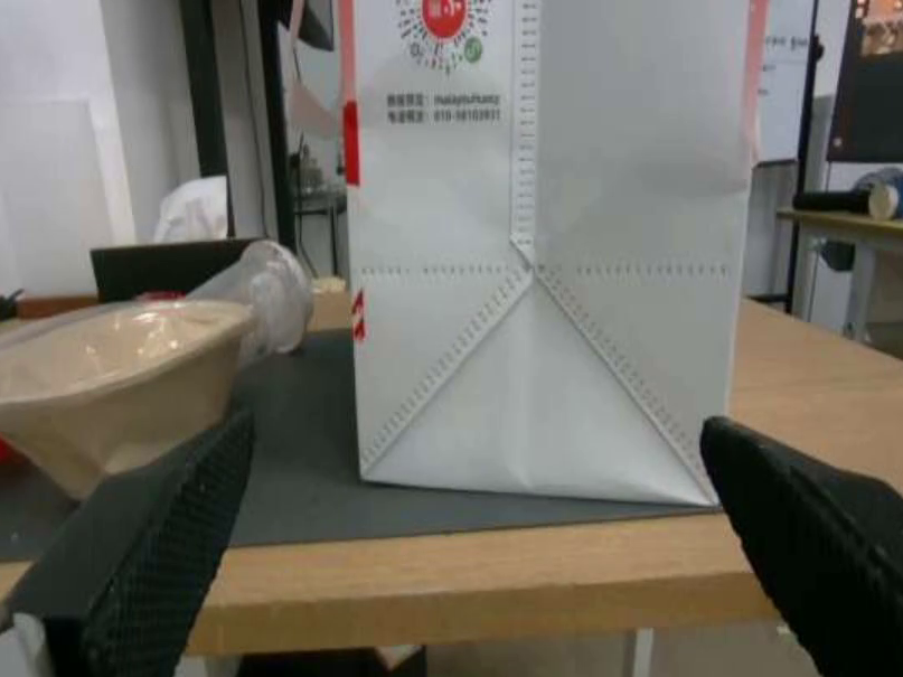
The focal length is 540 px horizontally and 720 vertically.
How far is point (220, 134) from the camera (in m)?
0.90
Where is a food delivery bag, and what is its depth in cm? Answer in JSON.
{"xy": [539, 246], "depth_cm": 25.7}
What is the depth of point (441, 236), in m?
0.26
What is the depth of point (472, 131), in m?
0.25
